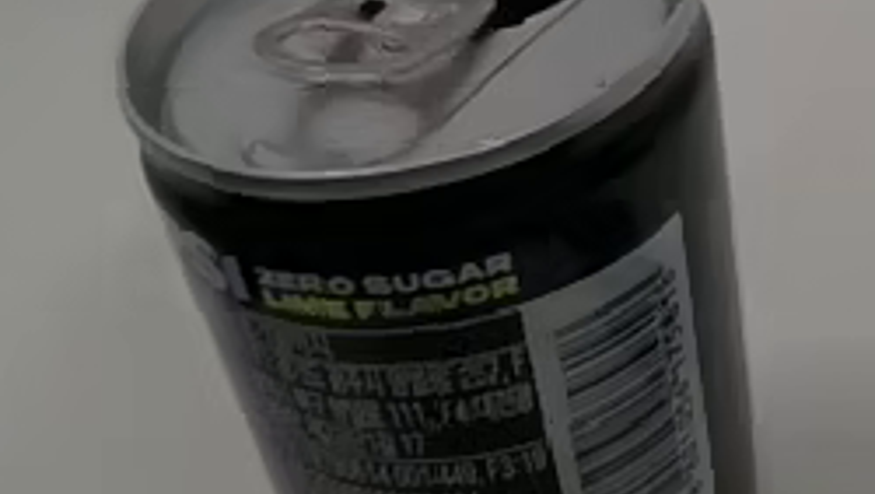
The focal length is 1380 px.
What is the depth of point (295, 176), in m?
0.103
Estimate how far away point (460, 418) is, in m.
0.115
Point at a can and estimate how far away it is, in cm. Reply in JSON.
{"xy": [460, 222], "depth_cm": 10.3}
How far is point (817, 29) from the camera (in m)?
0.288
